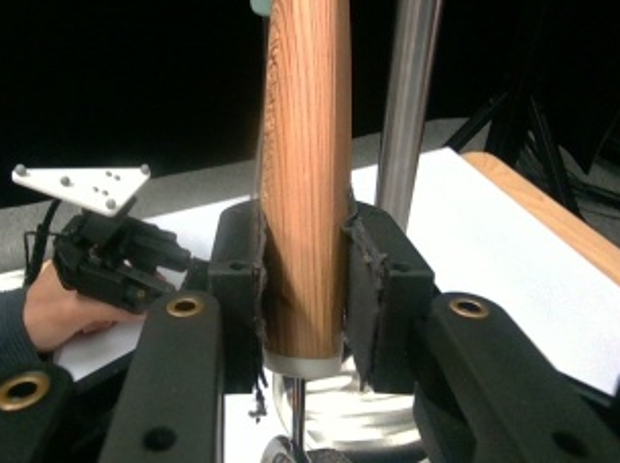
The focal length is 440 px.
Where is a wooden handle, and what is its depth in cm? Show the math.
Pixel: (307, 96)
Edges: (261, 176), (348, 176)
Size in pixels = 348 − 261 = 87 px
True size ≈ 2.0 cm
Distance = focal length × true size / size in pixels = 440 × 2.0 / 87 = 10.1 cm
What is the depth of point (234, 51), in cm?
118.9
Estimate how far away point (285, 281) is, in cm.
9.6
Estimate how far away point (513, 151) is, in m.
1.442
